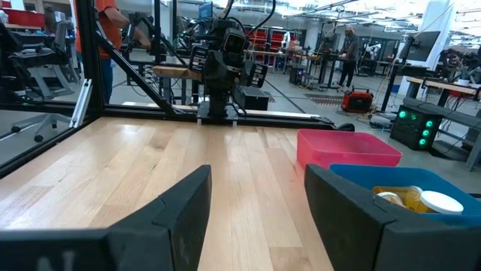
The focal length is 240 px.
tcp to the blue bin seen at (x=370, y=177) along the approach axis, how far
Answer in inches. approx. 10.1 inches
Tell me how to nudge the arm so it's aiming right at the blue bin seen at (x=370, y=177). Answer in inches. right: 8.0 inches, then down: 5.9 inches
